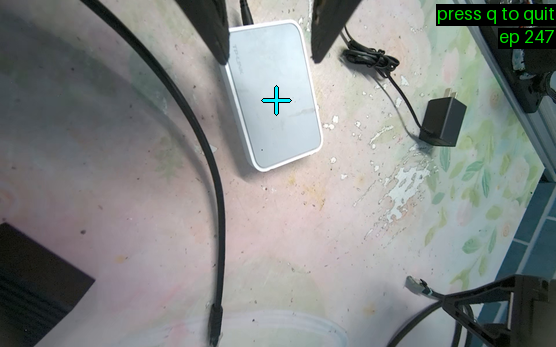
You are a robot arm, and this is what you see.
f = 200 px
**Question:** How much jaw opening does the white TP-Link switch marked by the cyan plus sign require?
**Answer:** About 7.1 centimetres

